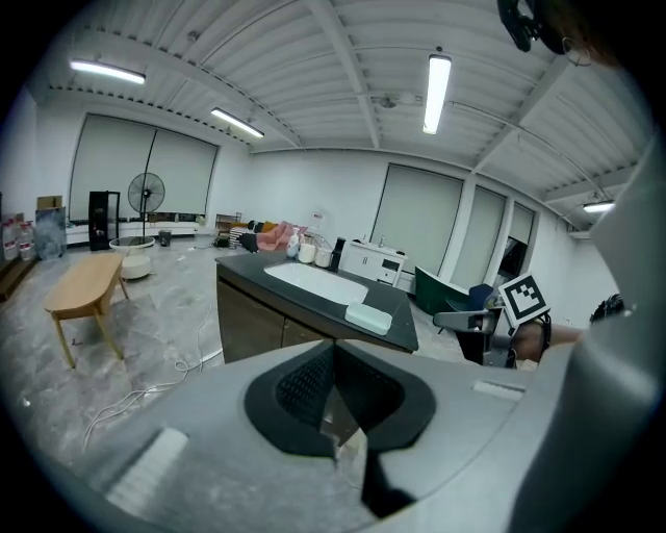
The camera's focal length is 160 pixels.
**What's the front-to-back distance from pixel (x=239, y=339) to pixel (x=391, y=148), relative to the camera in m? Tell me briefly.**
Looks like 1.96 meters.

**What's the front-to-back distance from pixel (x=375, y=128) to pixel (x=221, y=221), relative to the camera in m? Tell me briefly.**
Looks like 1.76 meters.

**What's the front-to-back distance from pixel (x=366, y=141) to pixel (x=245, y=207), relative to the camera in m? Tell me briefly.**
Looks like 1.57 meters.

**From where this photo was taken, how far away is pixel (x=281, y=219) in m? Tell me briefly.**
About 3.87 meters.

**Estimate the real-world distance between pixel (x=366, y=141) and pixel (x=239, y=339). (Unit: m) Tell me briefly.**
About 3.78 meters.

